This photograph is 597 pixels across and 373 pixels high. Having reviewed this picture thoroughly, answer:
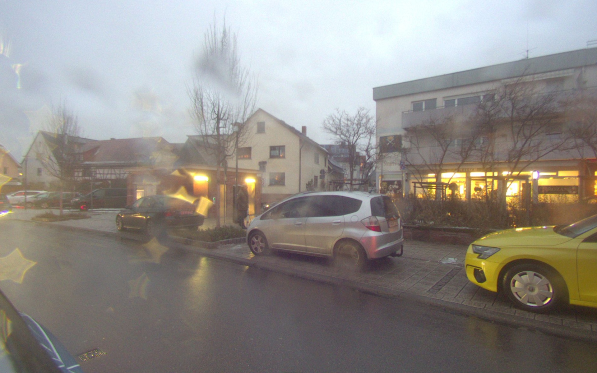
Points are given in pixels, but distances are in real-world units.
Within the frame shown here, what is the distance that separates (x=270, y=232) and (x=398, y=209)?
2.86m

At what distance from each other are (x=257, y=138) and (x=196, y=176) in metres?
14.6

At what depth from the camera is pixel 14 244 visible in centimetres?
941

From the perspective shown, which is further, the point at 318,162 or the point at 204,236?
the point at 318,162

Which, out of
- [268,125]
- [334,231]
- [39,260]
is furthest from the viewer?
[268,125]

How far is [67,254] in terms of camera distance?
25.7ft

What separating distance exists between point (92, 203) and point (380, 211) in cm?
2611

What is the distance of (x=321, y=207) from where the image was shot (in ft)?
22.4

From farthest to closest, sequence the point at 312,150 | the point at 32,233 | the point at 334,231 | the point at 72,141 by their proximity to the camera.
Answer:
the point at 312,150 > the point at 72,141 > the point at 32,233 > the point at 334,231

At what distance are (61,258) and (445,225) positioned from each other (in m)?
9.84

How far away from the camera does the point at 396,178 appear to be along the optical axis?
85.2 ft

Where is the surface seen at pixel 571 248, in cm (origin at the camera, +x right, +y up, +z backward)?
(326, -72, -365)

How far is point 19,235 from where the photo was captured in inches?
447

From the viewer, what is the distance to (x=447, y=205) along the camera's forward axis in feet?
34.8

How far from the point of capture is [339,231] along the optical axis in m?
6.03

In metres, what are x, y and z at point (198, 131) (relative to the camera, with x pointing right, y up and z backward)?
(-3.06, 1.69, -9.93)

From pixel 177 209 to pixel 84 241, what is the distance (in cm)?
297

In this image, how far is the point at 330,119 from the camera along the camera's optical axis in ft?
38.0

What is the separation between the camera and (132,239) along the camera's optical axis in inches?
419

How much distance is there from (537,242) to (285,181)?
27194 mm

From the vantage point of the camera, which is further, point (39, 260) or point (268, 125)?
point (268, 125)

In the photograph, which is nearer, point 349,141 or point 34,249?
point 34,249

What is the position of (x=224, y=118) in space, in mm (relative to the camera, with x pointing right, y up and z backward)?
(-2223, 2091, -10007)
